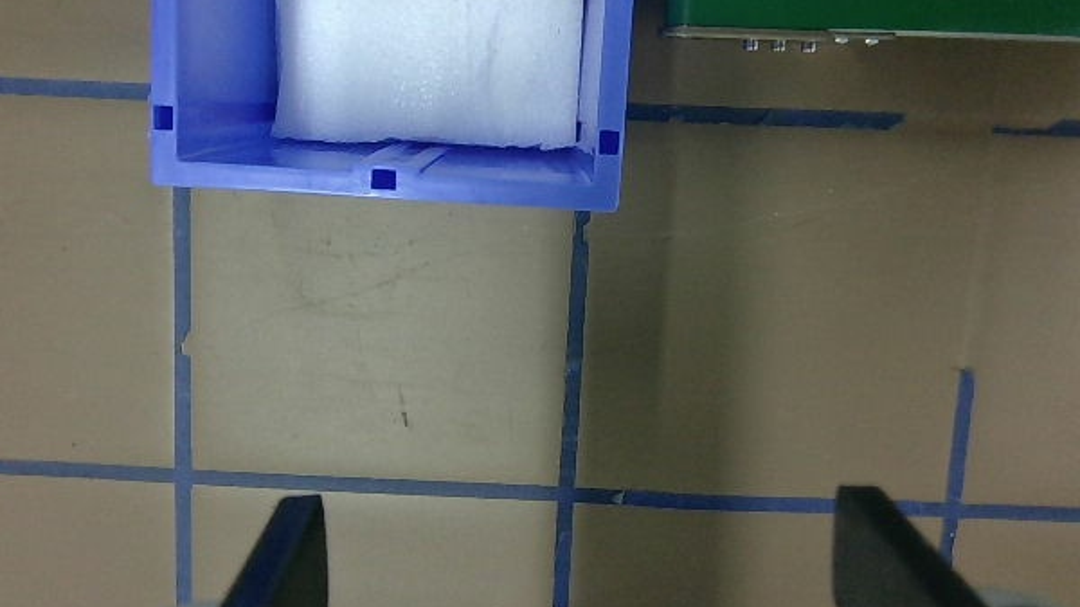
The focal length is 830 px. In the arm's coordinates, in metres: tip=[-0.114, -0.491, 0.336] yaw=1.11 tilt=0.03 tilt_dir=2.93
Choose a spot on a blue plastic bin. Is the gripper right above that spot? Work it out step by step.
Blue plastic bin: at (213, 2)
Spot straight below the gripper: (538, 259)
Offset right in the image ~ -0.148 m
Offset up in the image ~ 0.138 m
Image right, in the arm's axes = (cos(yaw), sin(yaw)) = (cos(1.11), sin(1.11)) = (0.445, 0.896)
Image up, in the arm's axes = (-sin(yaw), cos(yaw)) = (-0.896, 0.445)
Move = offset right * image right + offset up * image up = -0.148 * (0.445, 0.896) + 0.138 * (-0.896, 0.445) = (-0.190, -0.071) m
Target = tip + move = (-0.114, -0.491) + (-0.190, -0.071) = (-0.304, -0.562) m
Length of the move = sqrt((-0.190)**2 + (-0.071)**2) = 0.203 m
Lined up (within 0.02 m)? 0.203 >= 0.02, so no
